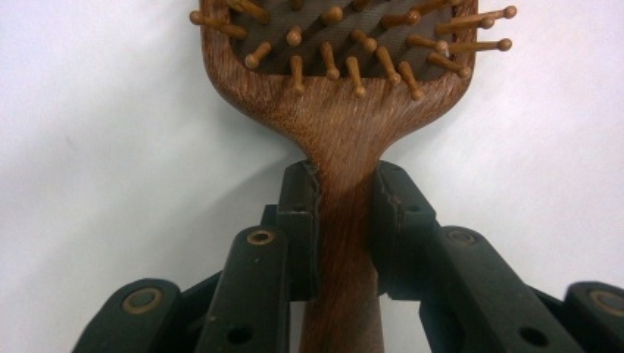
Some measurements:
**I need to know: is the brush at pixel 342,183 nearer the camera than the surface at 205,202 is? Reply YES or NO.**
YES

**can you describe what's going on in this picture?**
a dark two-fingered gripper is positioned around the handle of a wooden paddle hairbrush. the brush has wooden pins with rounded tips, and its top is cut off by the edge of the photo. everything is set against a plain whitish background.

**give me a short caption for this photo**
gripper at a wooden hairbrush

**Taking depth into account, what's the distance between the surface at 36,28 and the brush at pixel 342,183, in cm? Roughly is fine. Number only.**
12

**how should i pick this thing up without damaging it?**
grip it by the narrow part and avoid pressing on the pins, since they could bend or come loose.

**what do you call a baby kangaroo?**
a baby kangaroo is called a joey.

